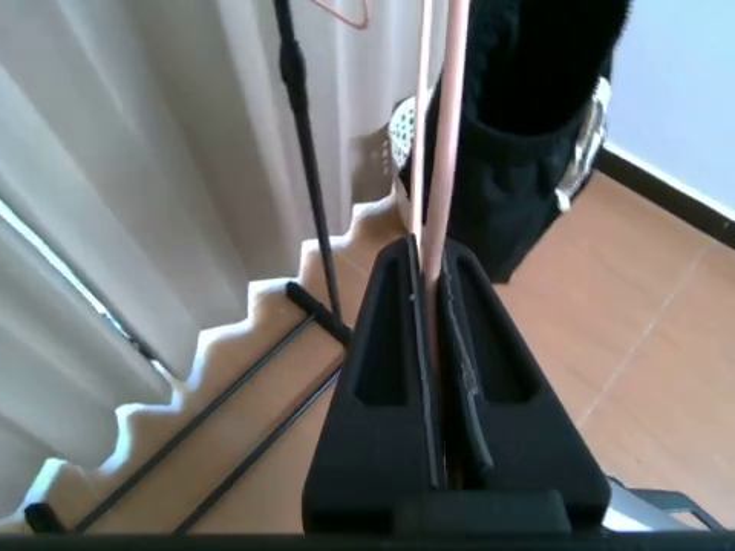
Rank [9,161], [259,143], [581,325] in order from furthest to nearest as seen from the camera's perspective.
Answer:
[581,325], [259,143], [9,161]

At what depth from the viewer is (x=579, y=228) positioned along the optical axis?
149.2 cm

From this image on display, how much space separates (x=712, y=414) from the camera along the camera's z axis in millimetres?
1185

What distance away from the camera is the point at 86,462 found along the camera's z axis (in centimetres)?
119.5

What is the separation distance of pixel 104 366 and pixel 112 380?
0.223 ft

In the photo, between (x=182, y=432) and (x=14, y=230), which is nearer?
(x=14, y=230)

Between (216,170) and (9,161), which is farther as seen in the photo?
(216,170)

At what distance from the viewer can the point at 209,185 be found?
1.077m

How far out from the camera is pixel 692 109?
4.125 feet

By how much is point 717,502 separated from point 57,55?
150.2 cm

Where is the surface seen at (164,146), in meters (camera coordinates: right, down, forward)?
(-0.357, -0.229, 0.897)

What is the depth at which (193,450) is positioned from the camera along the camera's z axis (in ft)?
4.010

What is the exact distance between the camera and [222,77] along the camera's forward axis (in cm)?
88.0

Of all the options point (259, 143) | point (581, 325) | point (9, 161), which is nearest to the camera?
point (9, 161)

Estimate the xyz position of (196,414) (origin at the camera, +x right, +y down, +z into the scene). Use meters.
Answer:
(-0.427, 0.350, 1.272)

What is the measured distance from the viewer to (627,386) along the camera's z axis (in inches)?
48.43

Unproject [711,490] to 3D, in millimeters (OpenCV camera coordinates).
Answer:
(785, 492, 1092)

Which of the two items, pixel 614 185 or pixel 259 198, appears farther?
pixel 614 185

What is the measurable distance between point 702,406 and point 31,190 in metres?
1.476

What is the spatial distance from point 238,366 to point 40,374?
458 mm

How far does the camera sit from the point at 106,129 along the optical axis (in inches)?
31.20

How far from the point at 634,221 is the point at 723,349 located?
447mm

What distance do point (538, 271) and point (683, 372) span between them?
0.451 meters
